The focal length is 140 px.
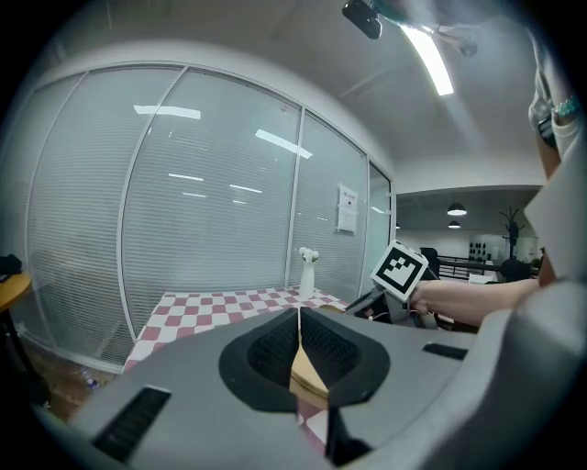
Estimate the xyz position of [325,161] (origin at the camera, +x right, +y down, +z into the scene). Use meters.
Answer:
(0.287, -0.713, 1.212)

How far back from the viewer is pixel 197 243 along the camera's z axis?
71.2 centimetres

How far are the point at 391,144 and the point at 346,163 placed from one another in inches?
73.86

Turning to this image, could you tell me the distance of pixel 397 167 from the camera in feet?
7.093

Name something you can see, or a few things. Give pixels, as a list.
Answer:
- wider hall (486, 233)

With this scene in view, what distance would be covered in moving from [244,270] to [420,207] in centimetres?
524.1

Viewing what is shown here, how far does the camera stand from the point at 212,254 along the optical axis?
0.760 metres

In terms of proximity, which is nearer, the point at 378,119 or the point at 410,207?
the point at 378,119

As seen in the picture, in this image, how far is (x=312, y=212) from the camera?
1147mm

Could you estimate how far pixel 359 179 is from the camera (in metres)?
1.516

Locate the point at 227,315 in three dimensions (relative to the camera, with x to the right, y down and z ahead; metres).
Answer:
(-0.303, 0.361, 0.539)

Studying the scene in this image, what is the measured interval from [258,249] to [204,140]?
2.615ft

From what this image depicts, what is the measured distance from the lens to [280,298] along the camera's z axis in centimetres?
79.2

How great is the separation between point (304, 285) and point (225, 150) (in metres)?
1.014

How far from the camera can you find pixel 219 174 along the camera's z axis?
75.7 cm

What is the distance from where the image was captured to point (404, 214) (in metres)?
3.940

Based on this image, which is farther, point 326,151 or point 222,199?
point 326,151

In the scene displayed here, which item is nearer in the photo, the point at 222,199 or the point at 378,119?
the point at 222,199
